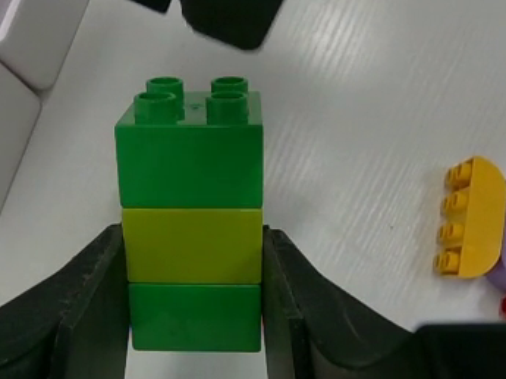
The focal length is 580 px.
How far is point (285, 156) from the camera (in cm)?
33.2
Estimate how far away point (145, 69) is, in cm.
34.8
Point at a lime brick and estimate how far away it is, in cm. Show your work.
Location: (173, 244)
Endpoints: (125, 246), (261, 246)
Apparent size = 261 - 125 = 136 px
Real size: about 3.1 cm
Depth = focal length * real size / apparent size = 580 * 3.1 / 136 = 13.2 cm
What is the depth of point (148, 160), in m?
0.123
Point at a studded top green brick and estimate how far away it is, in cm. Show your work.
Location: (189, 146)
Endpoints: (116, 142), (261, 142)
Apparent size = 261 - 116 = 145 px
Real size: about 3.1 cm
Depth = focal length * real size / apparent size = 580 * 3.1 / 145 = 12.4 cm
